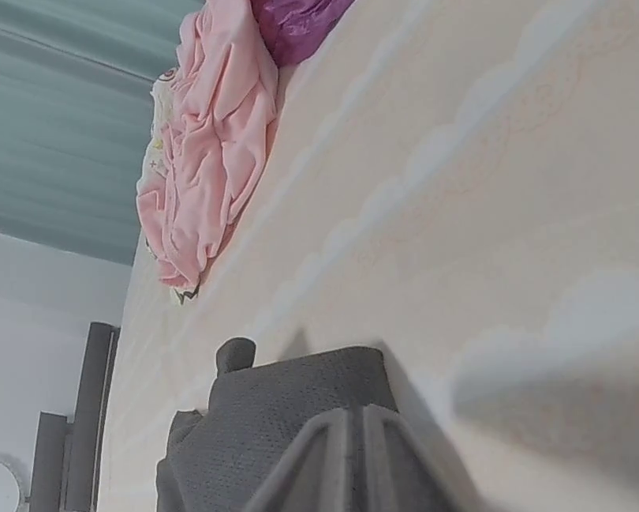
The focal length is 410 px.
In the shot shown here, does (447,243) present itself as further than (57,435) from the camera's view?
No

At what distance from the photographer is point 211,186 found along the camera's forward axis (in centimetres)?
32.2

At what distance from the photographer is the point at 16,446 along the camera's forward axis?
208.9cm

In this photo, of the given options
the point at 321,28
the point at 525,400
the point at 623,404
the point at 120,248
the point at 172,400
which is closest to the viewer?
the point at 623,404

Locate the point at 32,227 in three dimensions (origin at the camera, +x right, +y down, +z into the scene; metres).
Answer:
(-1.912, -0.139, 2.423)

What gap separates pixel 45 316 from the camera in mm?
2447

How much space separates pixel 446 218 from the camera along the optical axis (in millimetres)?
125

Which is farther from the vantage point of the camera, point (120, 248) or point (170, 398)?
point (120, 248)

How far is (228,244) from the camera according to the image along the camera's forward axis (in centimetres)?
34.2

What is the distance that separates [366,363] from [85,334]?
2999 mm

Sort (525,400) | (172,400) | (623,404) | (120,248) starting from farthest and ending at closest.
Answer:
(120,248) → (172,400) → (525,400) → (623,404)

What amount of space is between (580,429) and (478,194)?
0.224 ft

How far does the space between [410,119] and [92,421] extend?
2810mm

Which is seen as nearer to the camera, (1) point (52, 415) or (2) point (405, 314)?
(2) point (405, 314)

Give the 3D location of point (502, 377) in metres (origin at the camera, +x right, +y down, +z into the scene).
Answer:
(0.045, 0.031, 0.095)

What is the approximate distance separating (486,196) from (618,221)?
0.134 ft

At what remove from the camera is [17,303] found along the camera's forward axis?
2327 mm

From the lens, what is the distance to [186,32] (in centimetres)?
34.5

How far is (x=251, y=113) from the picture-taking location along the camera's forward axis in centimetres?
30.9

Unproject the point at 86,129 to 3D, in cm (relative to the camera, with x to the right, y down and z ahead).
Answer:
(-118.2, -60.1, 184.5)

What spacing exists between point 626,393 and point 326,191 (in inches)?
6.23

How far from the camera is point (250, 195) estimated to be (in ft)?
1.046

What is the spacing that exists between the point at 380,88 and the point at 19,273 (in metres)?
3.007
